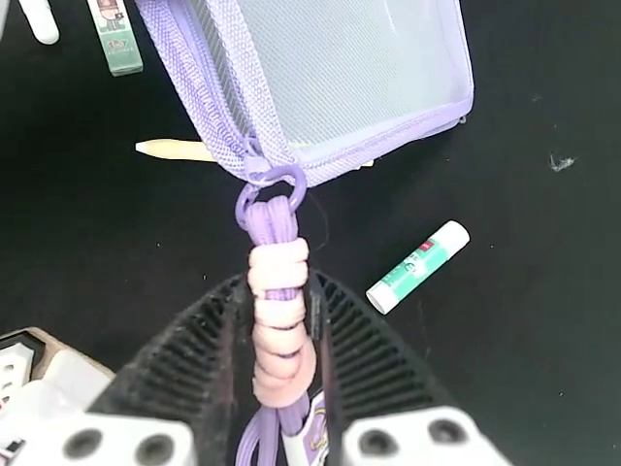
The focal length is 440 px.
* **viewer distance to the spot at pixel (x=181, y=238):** 25.7 cm
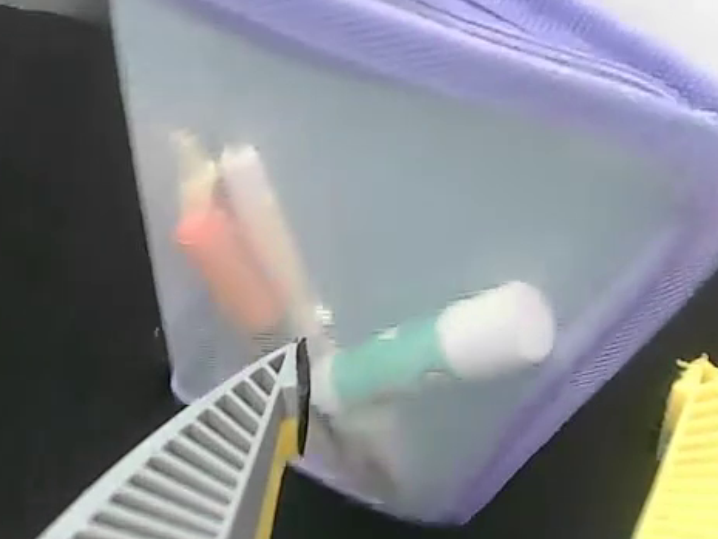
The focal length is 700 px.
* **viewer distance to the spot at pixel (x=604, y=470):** 34.2 cm
